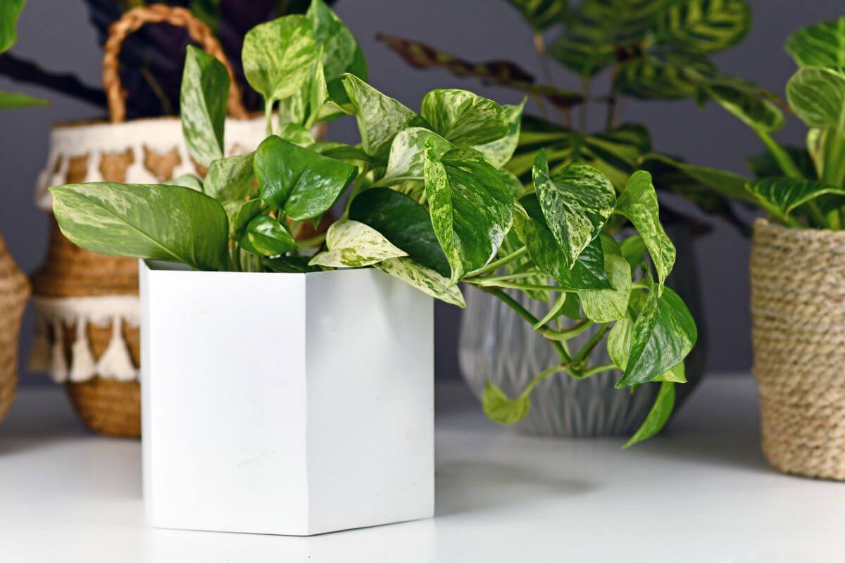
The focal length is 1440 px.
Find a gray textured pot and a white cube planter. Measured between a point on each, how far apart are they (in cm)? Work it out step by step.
Gray textured pot: at (561, 393), depth ≈ 92.6 cm
White cube planter: at (284, 401), depth ≈ 70.1 cm
Offset across the image ≈ 15.7 cm
Depth offset = 92.6 - 70.1 = 22.5 cm
Distance = √(offset across the image² + depth offset²) = √(15.7² + 22.5²) = 27.4 cm
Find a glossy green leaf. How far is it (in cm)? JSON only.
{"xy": [144, 223], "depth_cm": 67.7}
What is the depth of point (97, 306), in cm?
90.4
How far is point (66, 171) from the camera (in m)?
0.913
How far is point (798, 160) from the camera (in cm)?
88.8
